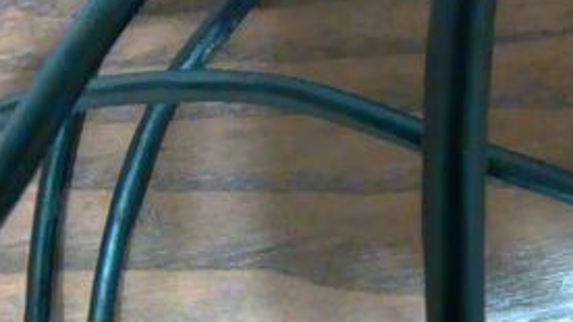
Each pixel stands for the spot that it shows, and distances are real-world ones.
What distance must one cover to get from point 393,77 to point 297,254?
0.037 meters

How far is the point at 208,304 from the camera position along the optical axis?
0.134 meters

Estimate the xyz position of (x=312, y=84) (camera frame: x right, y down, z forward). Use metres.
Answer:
(0.005, -0.013, 0.120)

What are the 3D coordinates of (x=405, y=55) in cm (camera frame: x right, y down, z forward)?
(2.1, -1.9, 11.7)

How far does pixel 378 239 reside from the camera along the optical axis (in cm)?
12.2

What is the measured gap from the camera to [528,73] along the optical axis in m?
0.111

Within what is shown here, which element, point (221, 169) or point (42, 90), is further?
point (221, 169)

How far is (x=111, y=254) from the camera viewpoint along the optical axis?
0.446 ft

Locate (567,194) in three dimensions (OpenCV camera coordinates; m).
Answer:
(0.047, 0.006, 0.107)

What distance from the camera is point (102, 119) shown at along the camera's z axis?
0.136 meters

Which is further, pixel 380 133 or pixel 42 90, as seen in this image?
pixel 380 133

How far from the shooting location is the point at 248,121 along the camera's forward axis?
0.418 ft

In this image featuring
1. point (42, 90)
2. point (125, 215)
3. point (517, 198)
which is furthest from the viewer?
point (125, 215)

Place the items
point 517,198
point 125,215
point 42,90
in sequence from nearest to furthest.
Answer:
point 42,90 → point 517,198 → point 125,215

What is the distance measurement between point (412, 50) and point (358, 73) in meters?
0.010

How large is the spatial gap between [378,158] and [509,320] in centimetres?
3.8

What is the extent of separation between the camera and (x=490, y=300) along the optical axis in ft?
0.384

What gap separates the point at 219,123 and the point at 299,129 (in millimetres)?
15

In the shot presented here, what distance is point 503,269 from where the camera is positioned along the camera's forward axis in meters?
0.116

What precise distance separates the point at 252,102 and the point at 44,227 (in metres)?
0.048

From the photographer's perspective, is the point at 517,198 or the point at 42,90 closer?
the point at 42,90

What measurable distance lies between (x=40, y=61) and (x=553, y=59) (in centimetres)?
9.5

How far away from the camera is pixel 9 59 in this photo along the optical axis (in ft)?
0.461
